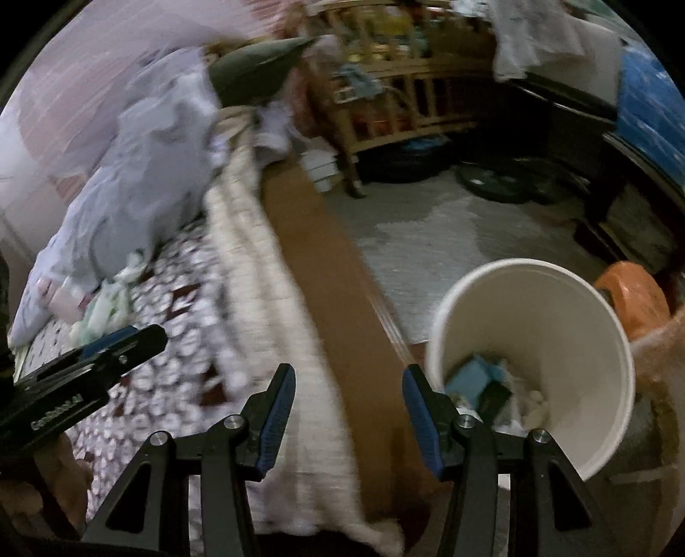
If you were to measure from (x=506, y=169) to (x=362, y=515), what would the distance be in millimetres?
1260

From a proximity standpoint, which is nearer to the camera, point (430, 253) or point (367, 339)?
point (367, 339)

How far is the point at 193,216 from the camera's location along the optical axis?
0.333 metres

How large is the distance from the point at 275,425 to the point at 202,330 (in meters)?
0.180

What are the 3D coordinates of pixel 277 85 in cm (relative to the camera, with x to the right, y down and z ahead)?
(-12.1, -39.3, 34.2)

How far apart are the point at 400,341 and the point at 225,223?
0.673ft

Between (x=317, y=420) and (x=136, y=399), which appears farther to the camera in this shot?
(x=136, y=399)

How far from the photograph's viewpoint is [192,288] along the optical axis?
28.2 centimetres

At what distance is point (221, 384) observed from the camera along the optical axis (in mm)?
166

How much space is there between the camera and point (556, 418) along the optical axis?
11.47 inches

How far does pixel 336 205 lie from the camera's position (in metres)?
1.029

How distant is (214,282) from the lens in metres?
0.205

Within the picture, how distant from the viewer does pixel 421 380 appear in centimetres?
10.4

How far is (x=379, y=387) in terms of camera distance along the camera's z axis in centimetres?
15.5

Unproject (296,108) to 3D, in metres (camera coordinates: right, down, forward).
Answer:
(-0.254, -1.025, 1.087)

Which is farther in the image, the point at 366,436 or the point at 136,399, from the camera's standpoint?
the point at 136,399

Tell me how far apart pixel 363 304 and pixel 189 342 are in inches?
6.51
